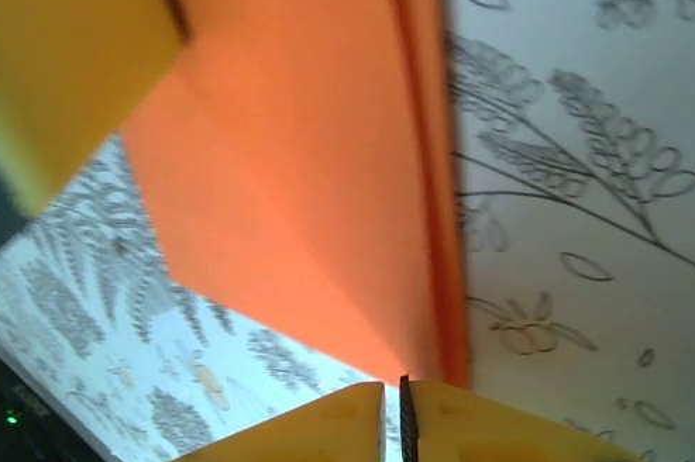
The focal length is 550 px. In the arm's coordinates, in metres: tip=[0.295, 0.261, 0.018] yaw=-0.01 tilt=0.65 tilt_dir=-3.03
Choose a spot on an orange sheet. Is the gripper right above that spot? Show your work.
Orange sheet: at (291, 145)
Spot straight below the gripper: (423, 375)
Offset right in the picture ≈ -0.027 m
Offset up in the picture ≈ 0.039 m
Picture right, in the arm's axes = (cos(yaw), sin(yaw)) = (cos(-0.01), sin(-0.01)) = (1.000, -0.010)
Picture up, in the arm's axes = (-sin(yaw), cos(yaw)) = (0.010, 1.000)
Move = offset right × picture right + offset up × picture up = -0.027 × (1.000, -0.010) + 0.039 × (0.010, 1.000) = (-0.027, 0.039) m
New position = tip + move = (0.295, 0.261) + (-0.027, 0.039) = (0.268, 0.300) m
Distance to move = √((-0.027)² + 0.039²) = 0.047 m
Lined up (within 0.02 m)? 0.047 ≥ 0.02, so no
